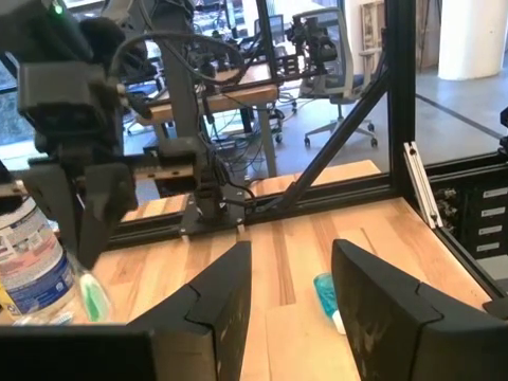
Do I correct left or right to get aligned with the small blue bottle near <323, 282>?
right
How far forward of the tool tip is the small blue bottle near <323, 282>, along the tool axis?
29.4 centimeters
